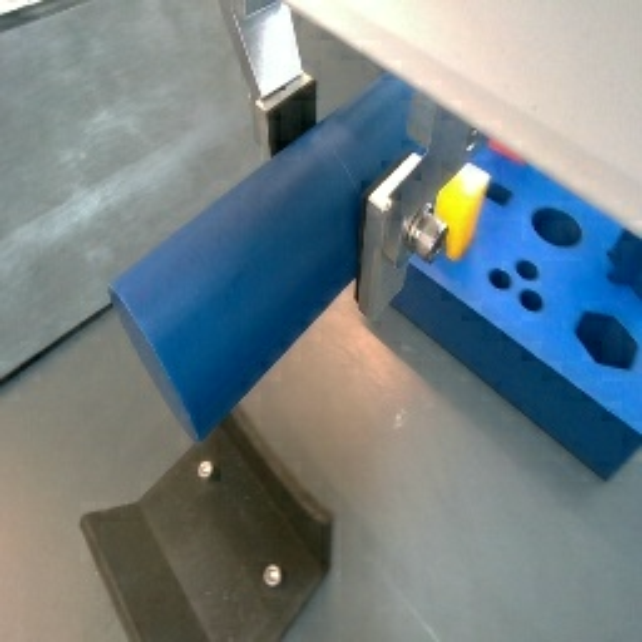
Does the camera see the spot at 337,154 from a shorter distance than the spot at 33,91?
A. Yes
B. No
A. Yes
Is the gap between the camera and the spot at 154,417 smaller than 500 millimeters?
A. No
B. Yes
B. Yes
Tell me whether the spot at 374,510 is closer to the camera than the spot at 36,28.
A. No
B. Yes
B. Yes
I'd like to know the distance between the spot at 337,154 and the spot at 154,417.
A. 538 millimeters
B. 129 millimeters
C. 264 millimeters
C. 264 millimeters
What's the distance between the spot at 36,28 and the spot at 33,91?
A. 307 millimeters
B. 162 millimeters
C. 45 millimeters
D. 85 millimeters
C. 45 millimeters
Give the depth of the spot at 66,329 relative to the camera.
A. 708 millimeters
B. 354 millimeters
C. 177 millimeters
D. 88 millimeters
B. 354 millimeters
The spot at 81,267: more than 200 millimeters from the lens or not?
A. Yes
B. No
A. Yes
